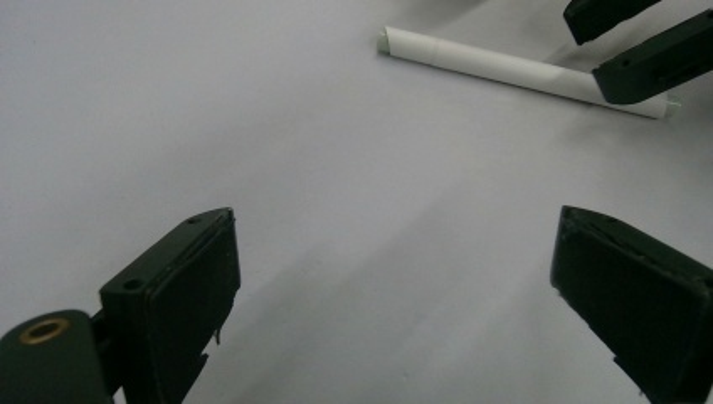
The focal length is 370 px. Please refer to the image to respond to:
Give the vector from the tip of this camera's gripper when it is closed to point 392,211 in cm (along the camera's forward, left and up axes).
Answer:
(3.1, -0.4, 0.4)

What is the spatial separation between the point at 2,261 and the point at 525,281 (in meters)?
0.185

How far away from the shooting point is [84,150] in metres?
0.148

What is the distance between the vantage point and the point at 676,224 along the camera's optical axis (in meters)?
0.150

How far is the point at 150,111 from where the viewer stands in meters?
0.159

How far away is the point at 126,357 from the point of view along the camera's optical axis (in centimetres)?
6.1

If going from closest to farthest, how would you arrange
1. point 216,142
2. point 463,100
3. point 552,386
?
point 552,386, point 216,142, point 463,100

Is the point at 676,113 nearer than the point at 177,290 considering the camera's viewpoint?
No

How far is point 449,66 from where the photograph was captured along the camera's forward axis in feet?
0.597

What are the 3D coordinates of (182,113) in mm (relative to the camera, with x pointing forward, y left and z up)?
(160, 77, 39)

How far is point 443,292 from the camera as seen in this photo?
0.130 meters

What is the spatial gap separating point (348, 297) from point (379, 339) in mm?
17

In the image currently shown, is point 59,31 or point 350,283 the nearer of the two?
point 350,283

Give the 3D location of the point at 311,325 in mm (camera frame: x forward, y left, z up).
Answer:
(122, 15, -41)

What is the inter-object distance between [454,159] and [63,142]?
164 mm

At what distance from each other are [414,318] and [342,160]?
0.227 feet

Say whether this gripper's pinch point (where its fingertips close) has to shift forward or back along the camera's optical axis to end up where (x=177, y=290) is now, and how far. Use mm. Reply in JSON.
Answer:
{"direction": "back", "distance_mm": 46}

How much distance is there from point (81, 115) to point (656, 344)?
0.204m

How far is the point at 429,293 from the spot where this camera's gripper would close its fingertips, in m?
0.034

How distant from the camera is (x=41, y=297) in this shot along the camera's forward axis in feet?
0.396

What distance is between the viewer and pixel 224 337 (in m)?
0.118

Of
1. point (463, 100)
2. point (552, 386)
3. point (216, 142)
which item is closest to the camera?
point (552, 386)

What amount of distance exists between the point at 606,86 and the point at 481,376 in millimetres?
126

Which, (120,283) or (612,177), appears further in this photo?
(612,177)

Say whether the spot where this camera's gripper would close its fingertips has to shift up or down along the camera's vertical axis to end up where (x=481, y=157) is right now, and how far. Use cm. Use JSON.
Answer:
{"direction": "up", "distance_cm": 2.7}

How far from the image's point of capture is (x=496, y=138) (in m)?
0.165

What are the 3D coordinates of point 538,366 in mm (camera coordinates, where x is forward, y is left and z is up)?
(121, -60, -54)
